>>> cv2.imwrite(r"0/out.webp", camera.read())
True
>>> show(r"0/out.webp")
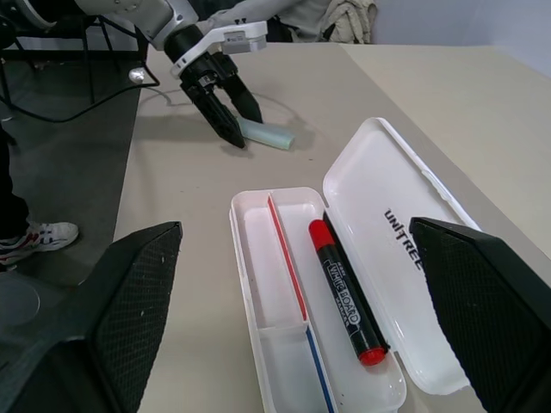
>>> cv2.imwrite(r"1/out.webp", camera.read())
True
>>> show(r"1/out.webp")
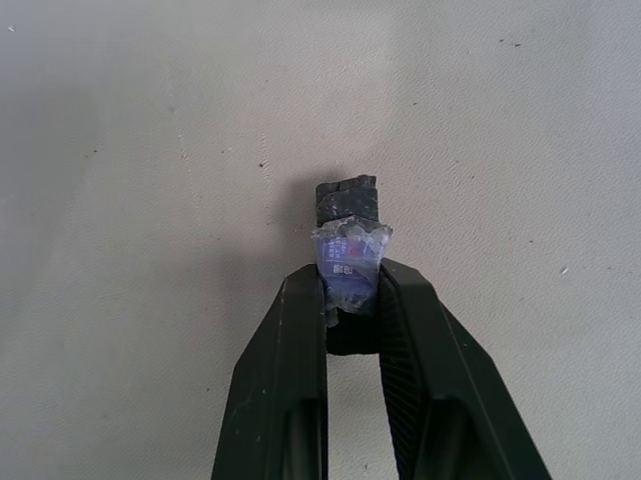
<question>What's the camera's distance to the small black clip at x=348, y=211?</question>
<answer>95 mm.</answer>
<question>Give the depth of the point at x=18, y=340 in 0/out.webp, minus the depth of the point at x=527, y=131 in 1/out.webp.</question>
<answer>230 mm.</answer>
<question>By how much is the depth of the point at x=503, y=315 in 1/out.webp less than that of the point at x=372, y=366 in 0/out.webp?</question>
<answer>113 mm.</answer>
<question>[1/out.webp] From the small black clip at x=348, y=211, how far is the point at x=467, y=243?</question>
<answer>39 mm.</answer>
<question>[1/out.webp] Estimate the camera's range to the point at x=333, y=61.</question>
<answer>118 mm.</answer>
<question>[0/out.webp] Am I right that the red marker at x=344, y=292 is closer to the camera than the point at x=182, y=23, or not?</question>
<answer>Yep.</answer>
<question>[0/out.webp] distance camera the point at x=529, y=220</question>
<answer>348 mm.</answer>
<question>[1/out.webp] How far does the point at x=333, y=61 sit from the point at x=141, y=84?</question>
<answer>58 mm.</answer>
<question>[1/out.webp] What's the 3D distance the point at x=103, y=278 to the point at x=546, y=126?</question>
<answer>135 mm.</answer>
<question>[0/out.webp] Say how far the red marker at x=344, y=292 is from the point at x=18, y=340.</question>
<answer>337 mm.</answer>
